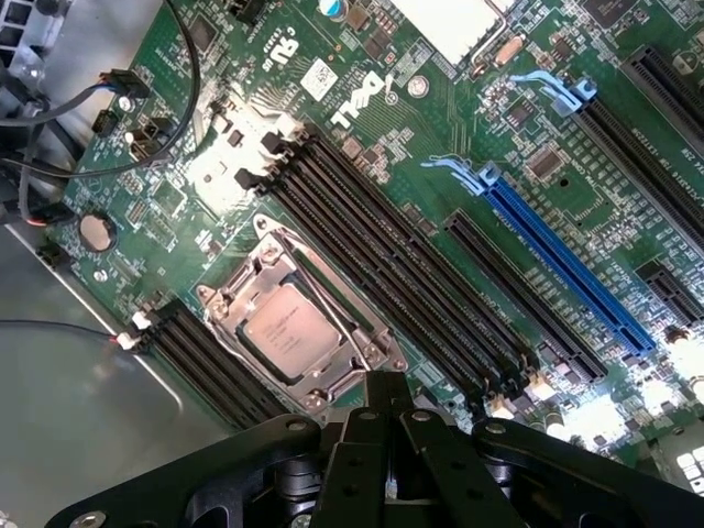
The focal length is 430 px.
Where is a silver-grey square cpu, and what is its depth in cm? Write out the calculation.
Position in the image: (288, 328)
Endpoints: (264, 305), (318, 359)
Apparent span = sqrt((318 - 264)**2 + (359 - 305)**2) = 76 px
Physical span ~ 3.9 cm
Depth = focal length * physical span / apparent span = 430 * 3.9 / 76 = 22.1 cm
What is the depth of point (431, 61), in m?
0.166
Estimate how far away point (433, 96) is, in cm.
17.0
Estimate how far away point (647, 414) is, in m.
0.186
